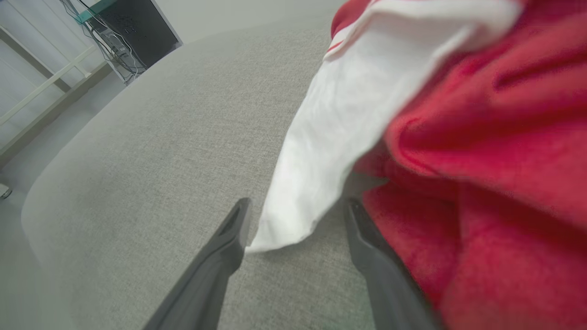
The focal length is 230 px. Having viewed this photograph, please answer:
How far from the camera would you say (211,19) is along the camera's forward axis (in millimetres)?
810

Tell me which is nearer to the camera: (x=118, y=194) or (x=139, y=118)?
(x=118, y=194)

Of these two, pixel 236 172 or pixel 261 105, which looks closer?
pixel 236 172

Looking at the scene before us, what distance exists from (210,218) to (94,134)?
31.5 cm

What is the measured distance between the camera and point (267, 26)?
347 mm

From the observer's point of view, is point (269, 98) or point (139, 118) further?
point (139, 118)

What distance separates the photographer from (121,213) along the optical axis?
196 mm

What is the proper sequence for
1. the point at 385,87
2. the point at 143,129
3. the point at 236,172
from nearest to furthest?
the point at 385,87
the point at 236,172
the point at 143,129

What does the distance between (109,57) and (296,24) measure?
215.5 centimetres

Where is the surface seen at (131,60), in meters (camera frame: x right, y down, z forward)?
(-1.213, -0.936, 1.662)

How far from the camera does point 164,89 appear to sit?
1.043 ft

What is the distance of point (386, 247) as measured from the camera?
77 mm

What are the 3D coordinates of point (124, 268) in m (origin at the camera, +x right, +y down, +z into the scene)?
(-0.122, 0.062, 0.162)

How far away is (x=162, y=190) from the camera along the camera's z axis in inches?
7.36

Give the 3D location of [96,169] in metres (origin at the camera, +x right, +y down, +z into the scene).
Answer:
(-0.233, -0.017, 0.261)

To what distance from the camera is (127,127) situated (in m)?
0.288

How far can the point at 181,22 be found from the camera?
0.878 m

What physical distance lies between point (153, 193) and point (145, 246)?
48mm

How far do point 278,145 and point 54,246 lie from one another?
10.23 inches

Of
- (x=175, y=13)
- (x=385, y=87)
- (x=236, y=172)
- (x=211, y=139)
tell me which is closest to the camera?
(x=385, y=87)

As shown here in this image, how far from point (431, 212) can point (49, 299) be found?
29.7cm

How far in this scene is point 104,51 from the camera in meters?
1.649

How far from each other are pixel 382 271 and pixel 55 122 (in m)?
3.011
